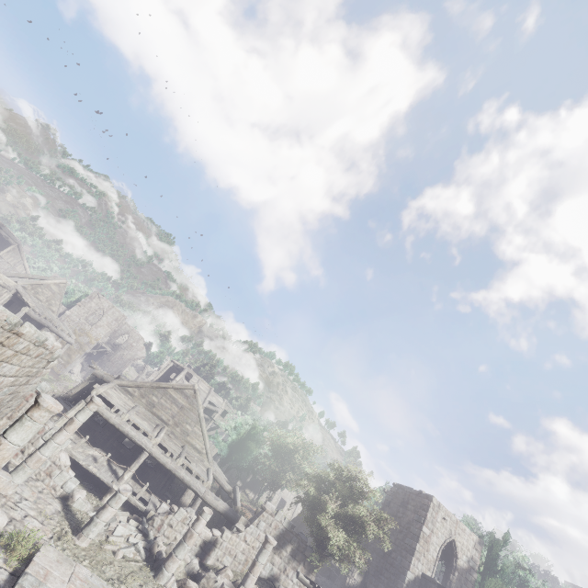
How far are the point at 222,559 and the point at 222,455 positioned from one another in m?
15.4

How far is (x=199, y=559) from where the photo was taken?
14625mm

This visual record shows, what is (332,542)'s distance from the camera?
15.7 m

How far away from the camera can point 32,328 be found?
9.98 m

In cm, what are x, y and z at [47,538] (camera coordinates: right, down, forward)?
(-871, 864, 1038)

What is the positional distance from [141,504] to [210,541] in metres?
4.30

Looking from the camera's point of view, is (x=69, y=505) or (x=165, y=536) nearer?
(x=69, y=505)

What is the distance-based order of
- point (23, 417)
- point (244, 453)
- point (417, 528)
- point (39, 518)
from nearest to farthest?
point (23, 417), point (39, 518), point (417, 528), point (244, 453)

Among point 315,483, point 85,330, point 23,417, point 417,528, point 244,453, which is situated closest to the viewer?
point 23,417

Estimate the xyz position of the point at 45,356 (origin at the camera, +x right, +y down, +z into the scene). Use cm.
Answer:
(-946, 236, 1119)

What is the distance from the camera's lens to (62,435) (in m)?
11.8

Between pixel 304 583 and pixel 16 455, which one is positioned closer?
pixel 16 455

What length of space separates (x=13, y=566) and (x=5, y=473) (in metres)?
2.43

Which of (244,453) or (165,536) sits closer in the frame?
(165,536)

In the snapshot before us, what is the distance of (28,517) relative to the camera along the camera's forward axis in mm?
10641

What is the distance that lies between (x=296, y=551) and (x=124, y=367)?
61.5m

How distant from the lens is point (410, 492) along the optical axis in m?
24.0

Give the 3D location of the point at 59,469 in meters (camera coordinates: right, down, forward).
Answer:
(-10.79, 8.08, 13.51)

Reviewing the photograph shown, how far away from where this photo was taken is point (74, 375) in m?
45.1

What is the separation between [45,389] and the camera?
45.2 feet

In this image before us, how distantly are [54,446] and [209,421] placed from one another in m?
31.2

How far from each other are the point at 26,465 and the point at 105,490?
24.1 feet

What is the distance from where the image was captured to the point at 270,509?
55.3 feet
